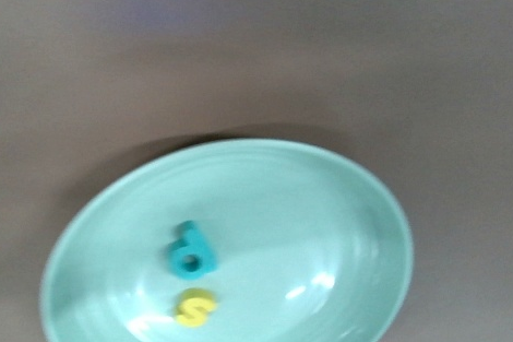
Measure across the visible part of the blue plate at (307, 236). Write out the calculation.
Actual span ≈ 19.2 cm
Opposite edges: (42, 315), (411, 242)
Apparent span = √((411 − 42)² + (315 − 242)²) = 376 px
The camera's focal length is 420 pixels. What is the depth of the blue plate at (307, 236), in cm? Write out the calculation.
Depth = focal length × actual span ÷ apparent span = 420 × 19.2 ÷ 376 = 21.4 cm
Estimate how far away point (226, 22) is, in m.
0.18
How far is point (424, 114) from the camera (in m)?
0.21
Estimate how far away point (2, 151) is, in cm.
19.2
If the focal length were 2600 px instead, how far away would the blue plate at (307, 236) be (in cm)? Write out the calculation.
Depth = focal length × actual span ÷ apparent span = 2600 × 19.2 ÷ 376 = 132.8 cm
